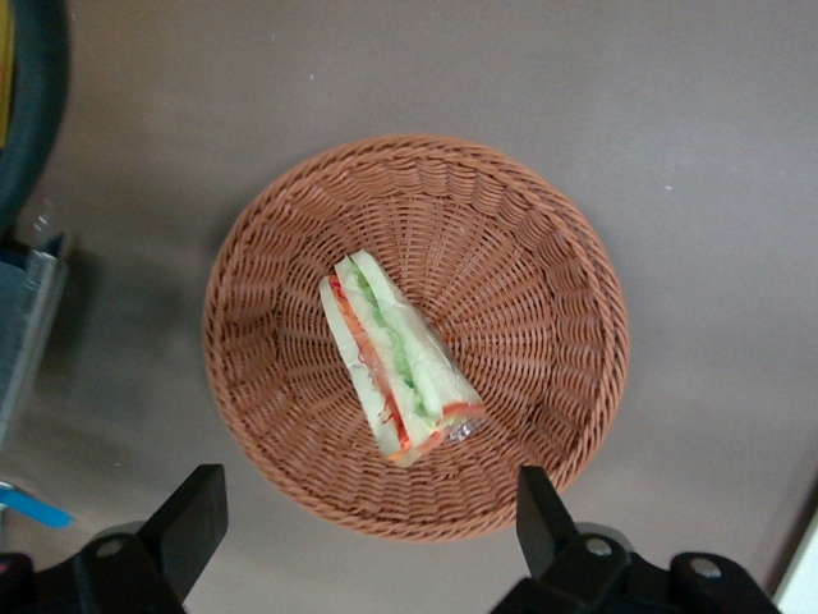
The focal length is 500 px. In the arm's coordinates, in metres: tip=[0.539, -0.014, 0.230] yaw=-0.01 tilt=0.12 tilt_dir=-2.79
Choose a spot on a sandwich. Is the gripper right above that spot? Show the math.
Sandwich: pixel (394, 360)
Going straight down, the gripper lands at: (415, 356)
Gap right in the image ≈ -0.012 m
Gap up in the image ≈ -0.003 m
Image right, in the arm's axes = (cos(yaw), sin(yaw)) = (cos(-0.01), sin(-0.01)) = (1.000, -0.010)
Image up, in the arm's axes = (-sin(yaw), cos(yaw)) = (0.010, 1.000)
Move = gap right · image right + gap up · image up = -0.012 · (1.000, -0.010) + (-0.003) · (0.010, 1.000) = (-0.012, -0.003) m
Target = tip + move = (0.539, -0.014) + (-0.012, -0.003) = (0.527, -0.017) m
Length of the move = √((-0.012)² + (-0.003)²) = 0.012 m
Lined up (within 0.02 m)? 0.012 < 0.02, so yes
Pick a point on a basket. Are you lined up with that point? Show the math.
Basket: pixel (511, 294)
Going straight down, the gripper lands at: (415, 356)
Gap right in the image ≈ 0.063 m
Gap up in the image ≈ 0.024 m
Image right, in the arm's axes = (cos(yaw), sin(yaw)) = (cos(-0.01), sin(-0.01)) = (1.000, -0.010)
Image up, in the arm's axes = (-sin(yaw), cos(yaw)) = (0.010, 1.000)
Move = gap right · image right + gap up · image up = 0.063 · (1.000, -0.010) + 0.024 · (0.010, 1.000) = (0.063, 0.023) m
Target = tip + move = (0.539, -0.014) + (0.063, 0.023) = (0.602, 0.009) m
Length of the move = √(0.063² + 0.023²) = 0.067 m
Lined up (within 0.02 m)? 0.067 ≥ 0.02, so no
